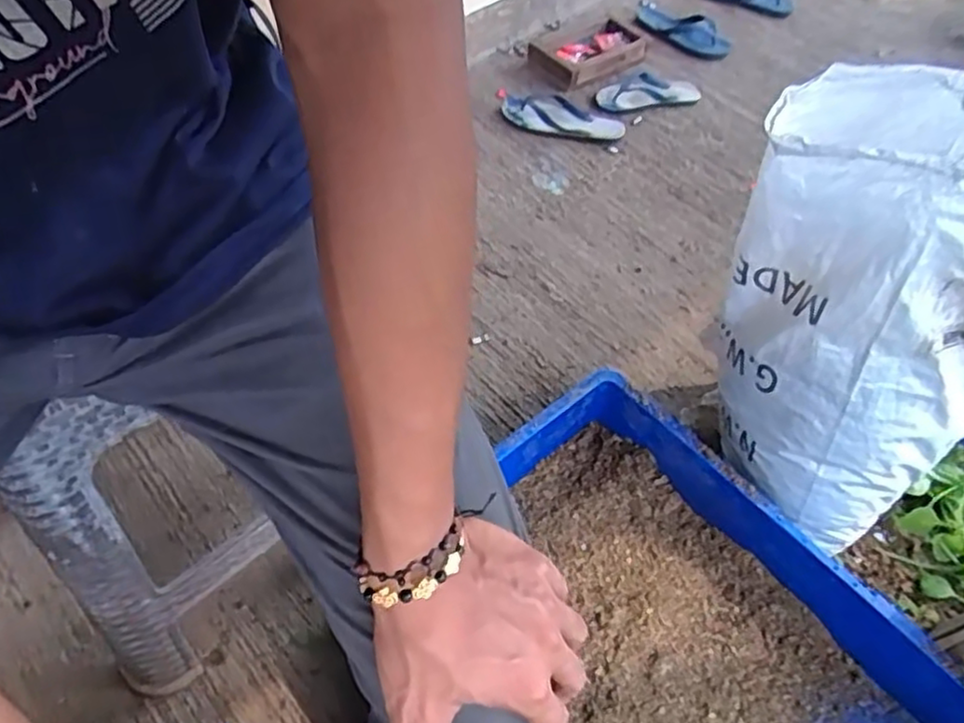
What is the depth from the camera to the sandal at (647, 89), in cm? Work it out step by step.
Opposite edges: (594, 103), (698, 89)
True size parallel to the image plane ≈ 23.8 cm
Size in pixels = √((698 - 594)² + (103 - 89)²) = 105 px
Focal length ≈ 690 px
Distance = focal length × true size / size in pixels = 690 × 23.8 / 105 = 156.4 cm
